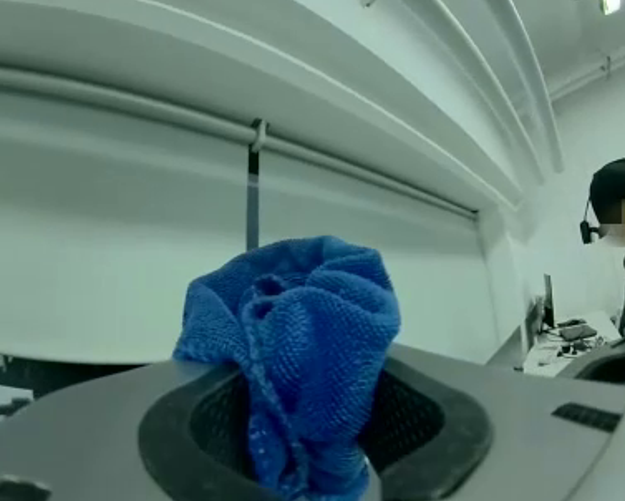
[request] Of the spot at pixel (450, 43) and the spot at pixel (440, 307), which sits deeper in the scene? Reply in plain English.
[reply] The more distant is the spot at pixel (440, 307).
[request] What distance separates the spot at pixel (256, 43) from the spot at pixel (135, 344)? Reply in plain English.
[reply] Around 757 mm, point to point.
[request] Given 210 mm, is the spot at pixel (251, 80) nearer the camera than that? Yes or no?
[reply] no
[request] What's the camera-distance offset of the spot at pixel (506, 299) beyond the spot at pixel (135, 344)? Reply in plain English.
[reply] Just about 1100 mm.
